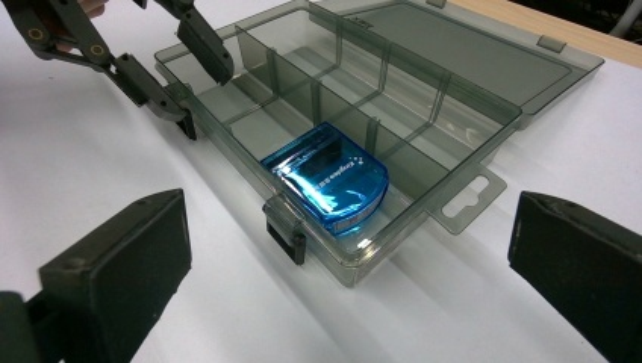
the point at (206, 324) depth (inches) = 6.0
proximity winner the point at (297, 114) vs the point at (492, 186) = point at (492, 186)
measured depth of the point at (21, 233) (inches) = 7.3
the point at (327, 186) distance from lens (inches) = 6.7
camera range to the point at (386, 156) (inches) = 7.1
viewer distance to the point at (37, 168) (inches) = 8.5
